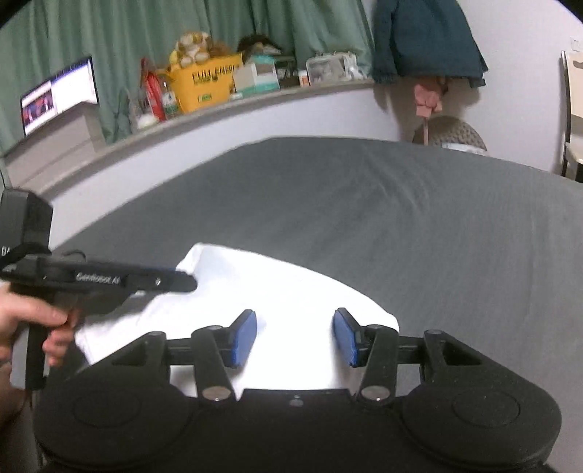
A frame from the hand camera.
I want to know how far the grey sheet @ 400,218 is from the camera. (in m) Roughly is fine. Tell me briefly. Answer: Looks like 0.26 m.
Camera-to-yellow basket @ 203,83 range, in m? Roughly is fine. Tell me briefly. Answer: Close to 0.91 m.
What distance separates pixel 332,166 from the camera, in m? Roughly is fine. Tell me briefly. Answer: Its depth is about 0.43 m.
